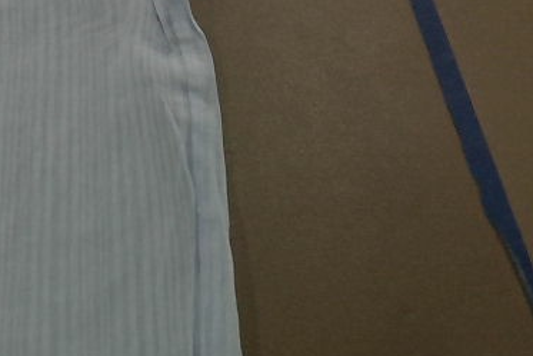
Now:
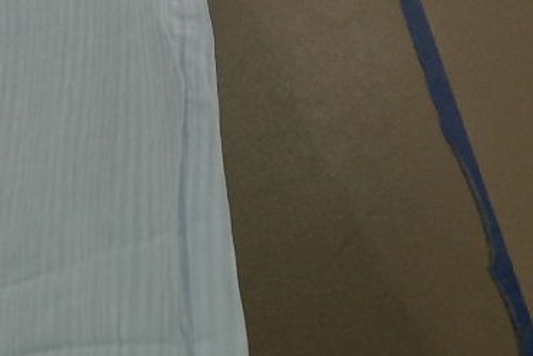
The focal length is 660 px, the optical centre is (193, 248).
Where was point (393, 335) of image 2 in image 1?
out of view
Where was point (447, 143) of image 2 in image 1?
[491, 226]
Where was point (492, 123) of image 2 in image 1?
out of view
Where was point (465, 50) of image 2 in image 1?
[506, 114]
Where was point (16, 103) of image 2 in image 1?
out of view
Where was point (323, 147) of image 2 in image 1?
[346, 229]
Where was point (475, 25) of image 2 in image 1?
[516, 83]
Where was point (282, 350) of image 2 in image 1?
out of view
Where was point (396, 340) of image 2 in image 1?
out of view
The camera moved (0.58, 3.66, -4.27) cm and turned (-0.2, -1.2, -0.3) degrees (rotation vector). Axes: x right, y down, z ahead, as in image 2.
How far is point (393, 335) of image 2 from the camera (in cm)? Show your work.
Same point in image 1: out of view, so can't triangulate
Depth ~ 25.5 cm
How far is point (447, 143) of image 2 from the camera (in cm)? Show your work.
Same point in image 1: (491, 226)
Lens distortion: small
Corrected for the turn = (491, 226) rotated by (0.2, 1.2, 0.3) degrees = (508, 225)
Disparity in y = 225 - 143 = 82 px
Pixels from centre = 225 - 248 = -23 px
Depth = (focal length * move down - pixels from centre * move ahead) / disparity = (660 * 3.66 - (-23) * (-4.27)) / 82 = (2415.6 - 98.21) / 82 = 2317.39 / 82 = 28.3 cm
